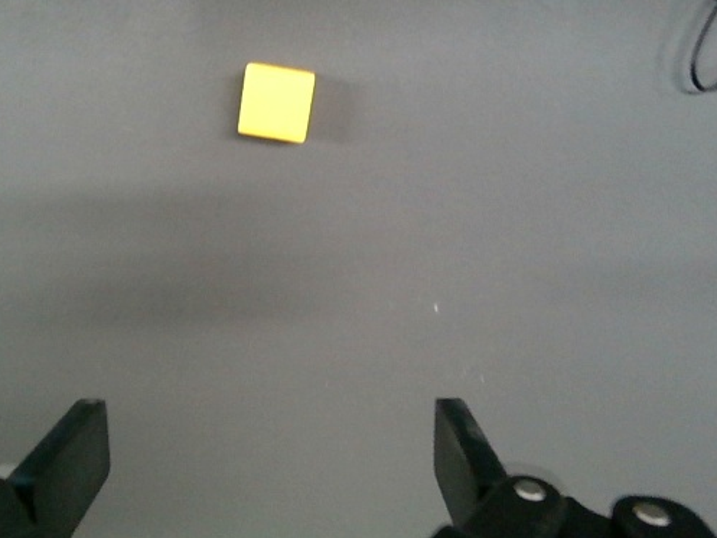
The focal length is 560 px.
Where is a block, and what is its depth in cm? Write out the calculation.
Location: (274, 111)
Edges: (270, 139), (281, 66)
Span in the image = sqrt((281 - 270)**2 + (139 - 66)**2) = 74 px
Physical span ~ 5.3 cm
Depth = focal length * physical span / span in the image = 560 * 5.3 / 74 = 40.1 cm
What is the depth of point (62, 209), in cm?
48.7
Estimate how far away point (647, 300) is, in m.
0.49
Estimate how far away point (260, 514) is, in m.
0.57
